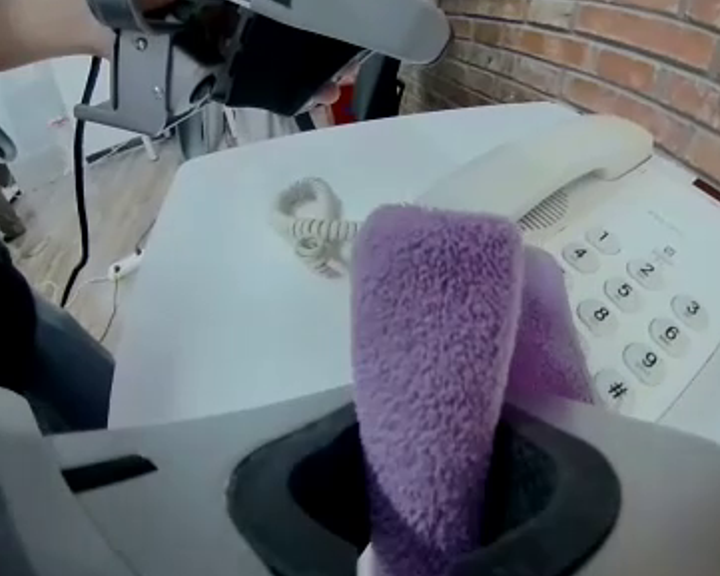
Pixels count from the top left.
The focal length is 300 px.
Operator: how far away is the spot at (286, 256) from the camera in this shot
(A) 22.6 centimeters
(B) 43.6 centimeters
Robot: (A) 22.6 centimeters
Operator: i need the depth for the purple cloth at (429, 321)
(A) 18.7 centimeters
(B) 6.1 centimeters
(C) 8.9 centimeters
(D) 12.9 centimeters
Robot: (B) 6.1 centimeters
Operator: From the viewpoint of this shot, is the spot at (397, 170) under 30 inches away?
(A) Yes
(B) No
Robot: (A) Yes
